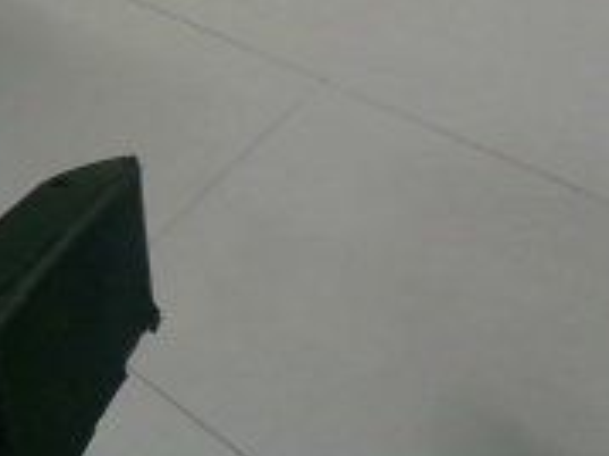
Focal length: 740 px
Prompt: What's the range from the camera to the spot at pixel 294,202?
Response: 7.2 inches

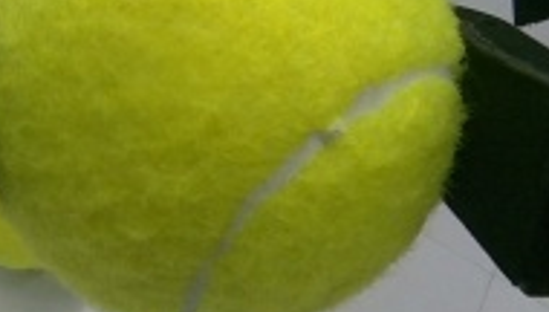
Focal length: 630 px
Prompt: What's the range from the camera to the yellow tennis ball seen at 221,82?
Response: 2.1 inches

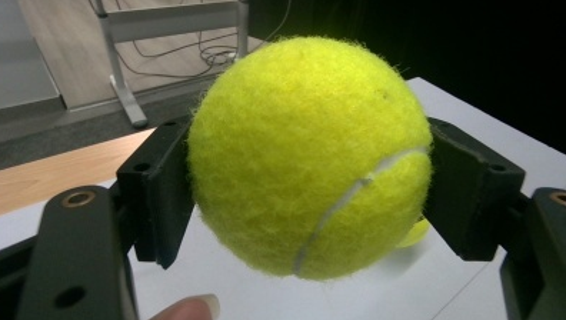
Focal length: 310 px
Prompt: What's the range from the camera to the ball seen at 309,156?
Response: 2.1 inches

